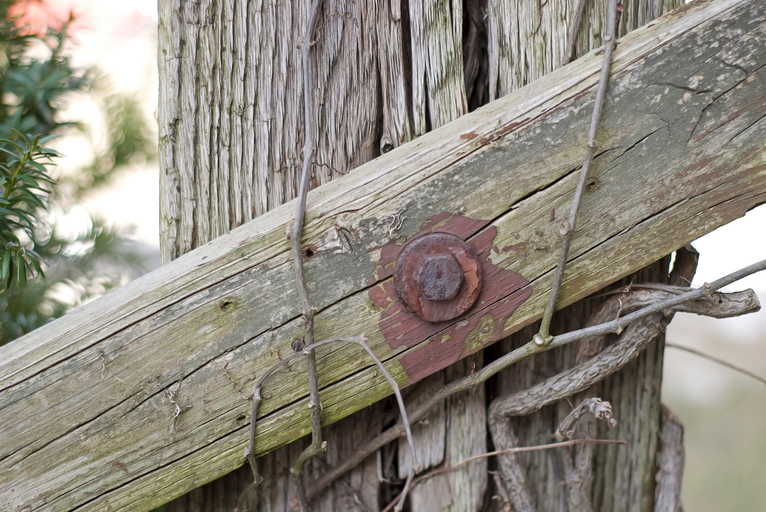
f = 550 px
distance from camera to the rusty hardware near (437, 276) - 26.9 centimetres
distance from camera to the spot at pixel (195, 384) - 28.2 centimetres
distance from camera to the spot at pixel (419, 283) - 27.1 centimetres
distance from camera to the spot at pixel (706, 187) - 26.9 centimetres
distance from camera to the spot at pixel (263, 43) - 30.3 centimetres
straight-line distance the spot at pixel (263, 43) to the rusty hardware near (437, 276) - 16.3 centimetres
